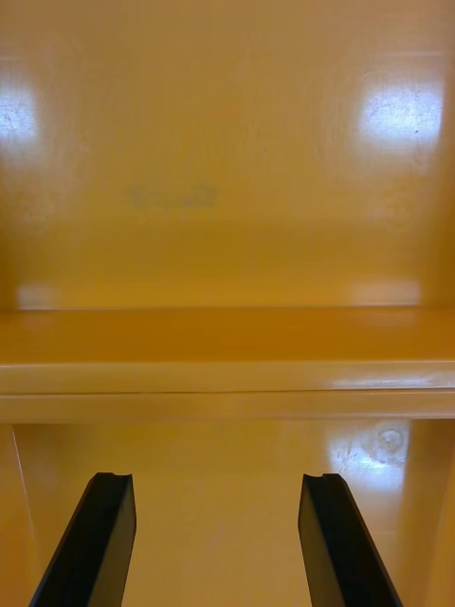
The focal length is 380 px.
What's the distance to the point at 393,283 from the camera position? Reply in plain English. The depth of the point at 393,283 is 22.2 cm.
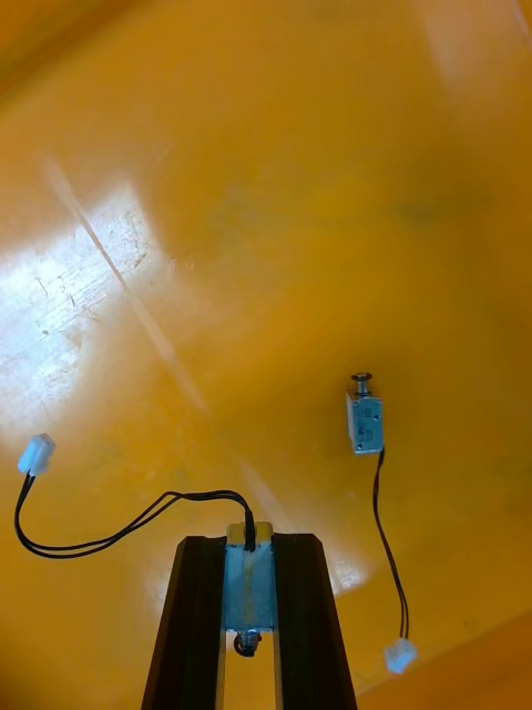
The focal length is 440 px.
What's the distance to the point at 401,432 from the camera position? Reply in plain English. The depth of the point at 401,432 is 16.1 cm.
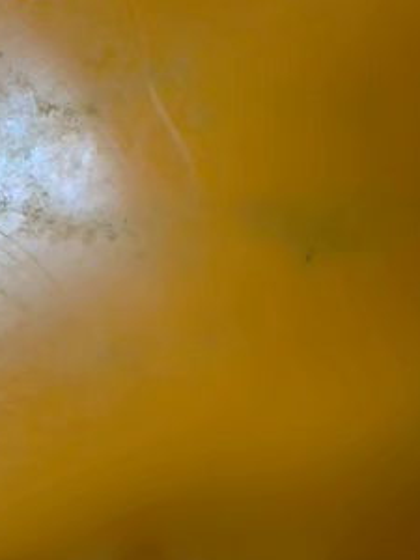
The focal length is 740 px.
What's the distance to the point at 165,187 from the camera position? Reply in plain English. The depth of the point at 165,187 is 9.3 cm.
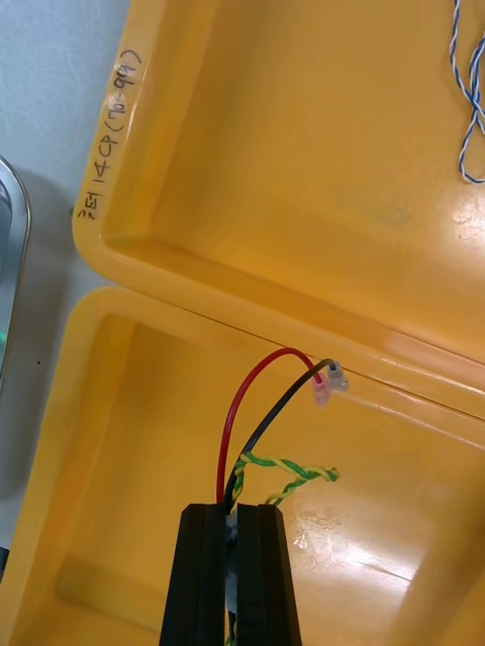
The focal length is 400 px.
What's the distance to the point at 244,435 from the camera position? Reply in plain English. The depth of the point at 244,435 is 28.6 cm.
